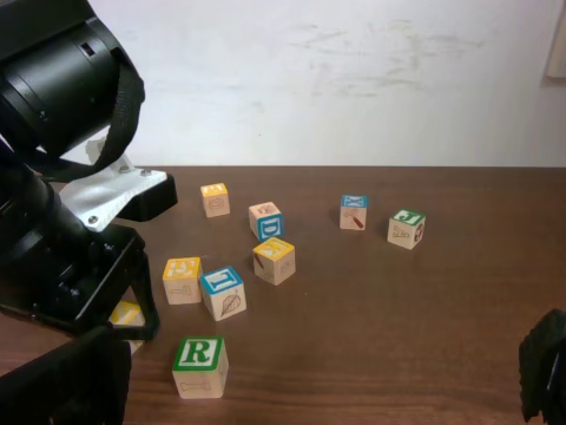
estimated 3D distance, the spot at column 354, row 65 to the spot at column 348, row 224	25 cm
estimated 3D distance, the spot at column 455, row 39 to the spot at column 544, row 79	15 cm
estimated 3D distance, the spot at column 135, row 73 to the spot at column 339, row 154	45 cm
the spot at column 135, row 73 camera depth	20 cm
camera proximity the spot at column 544, row 79 vs the spot at column 348, row 224	the spot at column 348, row 224
the spot at column 455, row 39 or the spot at column 339, row 154 in front	the spot at column 455, row 39
distance from camera to the spot at column 354, row 65	55 cm
viewer distance to the spot at column 191, row 224	48 cm
